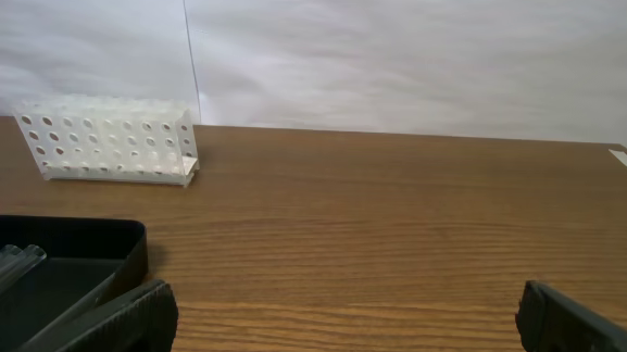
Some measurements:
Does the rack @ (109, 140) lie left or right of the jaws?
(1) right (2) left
2
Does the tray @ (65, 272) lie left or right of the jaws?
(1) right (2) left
2
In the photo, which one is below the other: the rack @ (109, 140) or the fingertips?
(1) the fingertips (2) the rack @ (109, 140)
1
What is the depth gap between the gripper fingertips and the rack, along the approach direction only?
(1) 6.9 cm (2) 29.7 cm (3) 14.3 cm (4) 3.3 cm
2
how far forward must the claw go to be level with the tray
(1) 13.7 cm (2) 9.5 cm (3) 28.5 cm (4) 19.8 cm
1
